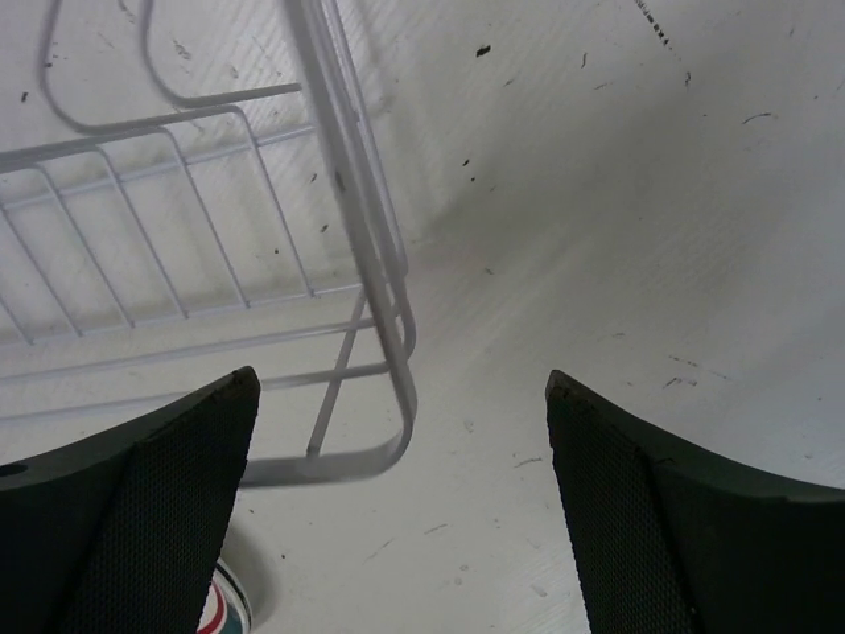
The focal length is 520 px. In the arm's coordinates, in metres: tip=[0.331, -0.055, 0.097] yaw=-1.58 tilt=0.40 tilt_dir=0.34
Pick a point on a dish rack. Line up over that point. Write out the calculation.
Dish rack: at (93, 175)
Going straight down, the gripper lands at: (439, 259)
Offset right in the picture: about -0.157 m
Offset up in the picture: about 0.032 m
Picture right, in the arm's axes = (cos(yaw), sin(yaw)) = (cos(-1.58), sin(-1.58)) = (-0.009, -1.000)
Picture up, in the arm's axes = (-sin(yaw), cos(yaw)) = (1.000, -0.009)
Move = offset right * picture right + offset up * picture up = -0.157 * (-0.009, -1.000) + 0.032 * (1.000, -0.009) = (0.033, 0.157) m
Goal = tip + move = (0.331, -0.055) + (0.033, 0.157) = (0.364, 0.102) m
Length of the move = sqrt(0.033^2 + 0.157^2) = 0.160 m
Lined up before the move (within 0.02 m)? 0.160 >= 0.02, so no
